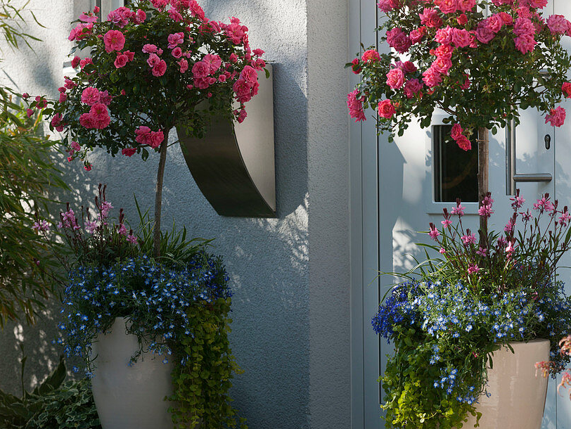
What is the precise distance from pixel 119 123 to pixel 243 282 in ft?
4.78

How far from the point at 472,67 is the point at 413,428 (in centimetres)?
103

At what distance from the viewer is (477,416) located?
5036 millimetres

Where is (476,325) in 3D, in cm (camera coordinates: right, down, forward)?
(52, 30, 503)

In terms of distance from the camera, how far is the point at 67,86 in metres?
6.96

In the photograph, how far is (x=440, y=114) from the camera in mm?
7445

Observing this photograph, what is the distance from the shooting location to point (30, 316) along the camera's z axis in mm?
9383

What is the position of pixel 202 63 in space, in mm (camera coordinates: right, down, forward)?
(-295, -539, 6608)

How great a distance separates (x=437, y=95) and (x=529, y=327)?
2.32ft

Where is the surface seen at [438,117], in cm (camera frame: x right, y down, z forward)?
(62, -39, 747)

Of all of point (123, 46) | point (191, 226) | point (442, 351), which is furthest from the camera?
point (191, 226)

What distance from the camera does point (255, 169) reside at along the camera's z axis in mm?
7657

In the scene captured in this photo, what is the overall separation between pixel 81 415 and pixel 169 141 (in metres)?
1.72

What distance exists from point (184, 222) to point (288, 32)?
1261 mm

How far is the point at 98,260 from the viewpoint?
7.08 m

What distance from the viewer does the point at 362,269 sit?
7.93 m

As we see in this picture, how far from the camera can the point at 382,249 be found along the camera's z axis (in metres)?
7.85

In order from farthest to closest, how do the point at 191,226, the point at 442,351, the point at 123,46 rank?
1. the point at 191,226
2. the point at 123,46
3. the point at 442,351

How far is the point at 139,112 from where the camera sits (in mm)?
7124

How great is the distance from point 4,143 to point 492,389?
3620 millimetres

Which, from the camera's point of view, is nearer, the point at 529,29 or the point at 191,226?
the point at 529,29

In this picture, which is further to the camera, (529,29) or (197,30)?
(197,30)
